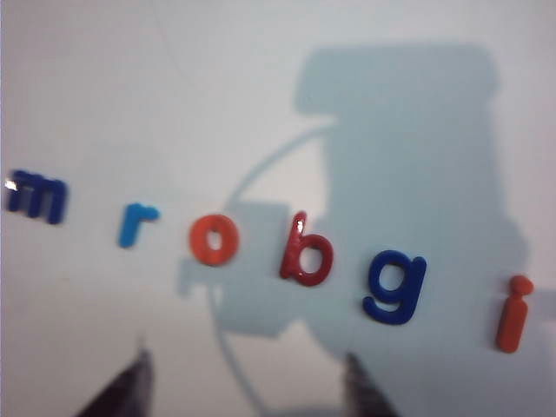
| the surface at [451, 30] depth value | 169 mm |
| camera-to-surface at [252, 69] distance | 188 mm |
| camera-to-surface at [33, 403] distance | 228 mm |
